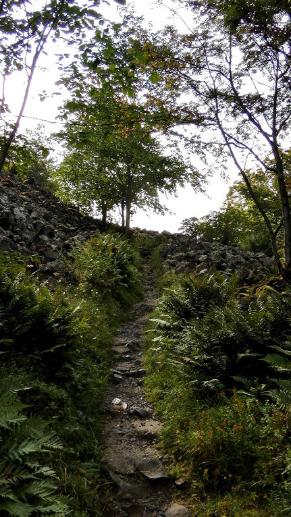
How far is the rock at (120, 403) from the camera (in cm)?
557.8
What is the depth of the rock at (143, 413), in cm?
537.5
